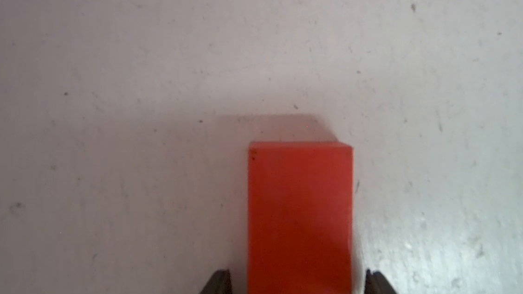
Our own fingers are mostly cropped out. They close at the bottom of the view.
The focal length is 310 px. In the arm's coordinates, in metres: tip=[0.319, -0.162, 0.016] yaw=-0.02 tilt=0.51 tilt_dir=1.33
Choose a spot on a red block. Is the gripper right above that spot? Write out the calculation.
Red block: pixel (299, 226)
Going straight down, the gripper lands at: (295, 290)
Offset right in the picture: about 0.000 m
Offset up in the picture: about 0.021 m
Picture right, in the arm's axes = (cos(yaw), sin(yaw)) = (cos(-0.02), sin(-0.02)) = (1.000, -0.020)
Picture up, in the arm's axes = (-sin(yaw), cos(yaw)) = (0.020, 1.000)
Move = offset right * picture right + offset up * picture up = 0.000 * (1.000, -0.020) + 0.021 * (0.020, 1.000) = (0.000, 0.021) m
New position = tip + move = (0.319, -0.162) + (0.000, 0.021) = (0.319, -0.141) m
Length of the move = sqrt(0.000^2 + 0.021^2) = 0.021 m
Lined up (within 0.02 m)? 0.021 >= 0.02, so no
